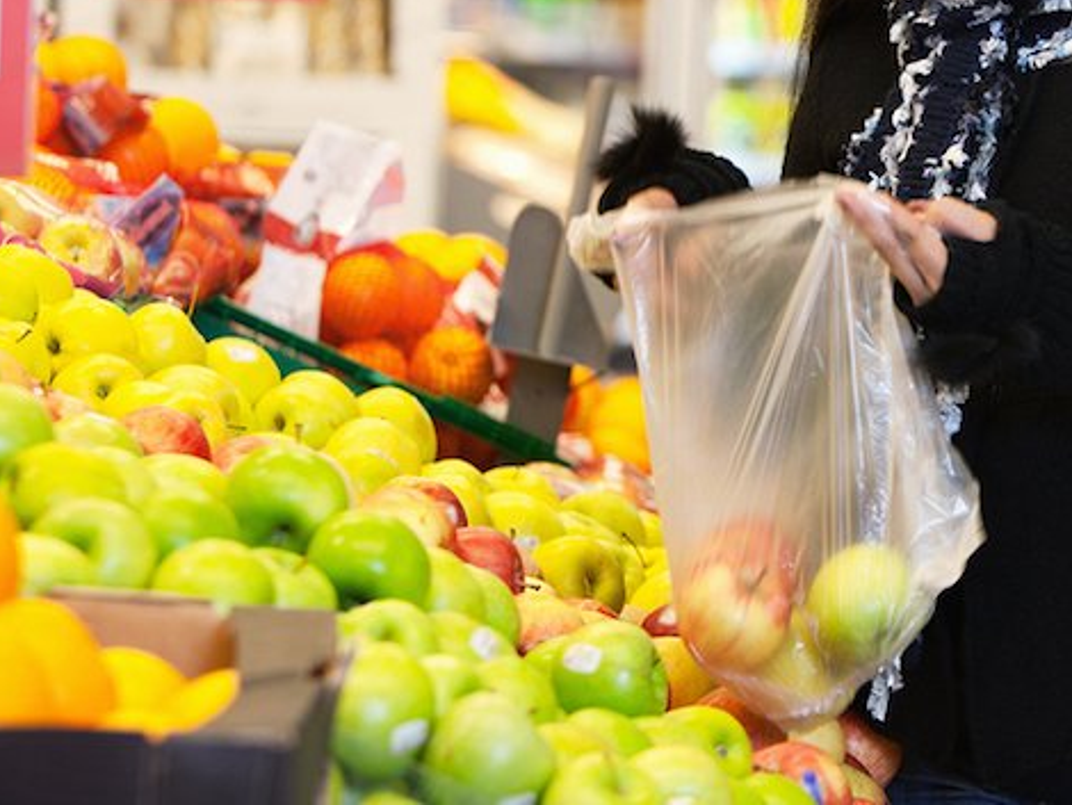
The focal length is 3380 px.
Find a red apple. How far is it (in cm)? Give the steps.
Pixel: (740, 596)
Edges: (717, 671), (760, 521)
Size in pixels = √((760 − 717)² + (671 − 521)²) = 156 px
Physical size ≈ 8.4 cm
Distance = focal length × physical size / size in pixels = 3380 × 8.4 / 156 = 182.0 cm
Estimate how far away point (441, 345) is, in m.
2.69
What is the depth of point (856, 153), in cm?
200.6
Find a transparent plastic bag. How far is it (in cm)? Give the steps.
Pixel: (788, 445)
Edges: (733, 199), (847, 705)
Size in pixels = √((847 − 733)² + (705 − 199)²) = 519 px
Physical size ≈ 28.3 cm
Distance = focal length × physical size / size in pixels = 3380 × 28.3 / 519 = 184.3 cm
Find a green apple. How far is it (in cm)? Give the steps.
Pixel: (382, 714)
Edges: (370, 783), (393, 644)
Size in pixels = √((393 − 370)² + (783 − 644)²) = 141 px
Physical size ≈ 6.5 cm
Distance = focal length × physical size / size in pixels = 3380 × 6.5 / 141 = 155.8 cm
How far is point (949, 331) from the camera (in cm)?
175.1
